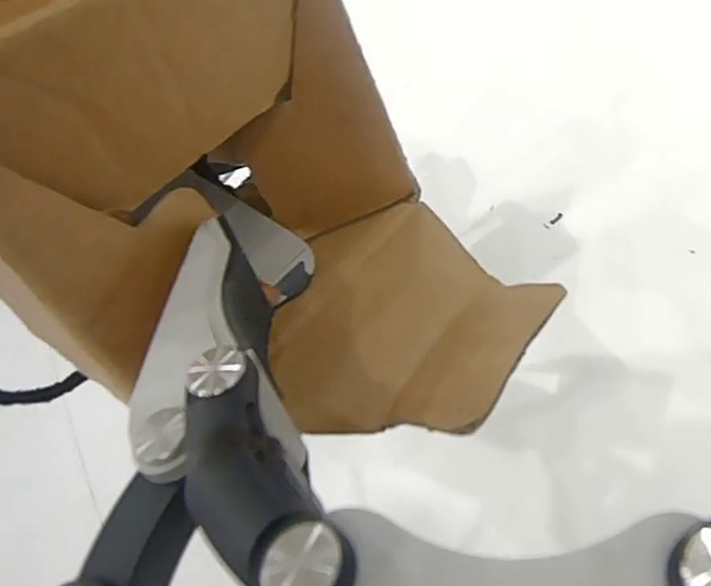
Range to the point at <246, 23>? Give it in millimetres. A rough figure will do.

120mm

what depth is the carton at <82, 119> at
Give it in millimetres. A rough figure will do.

106mm

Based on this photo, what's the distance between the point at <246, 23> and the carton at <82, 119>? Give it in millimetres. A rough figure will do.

38mm

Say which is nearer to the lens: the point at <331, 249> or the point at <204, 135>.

the point at <204, 135>

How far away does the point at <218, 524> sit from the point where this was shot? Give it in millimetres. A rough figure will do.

79mm

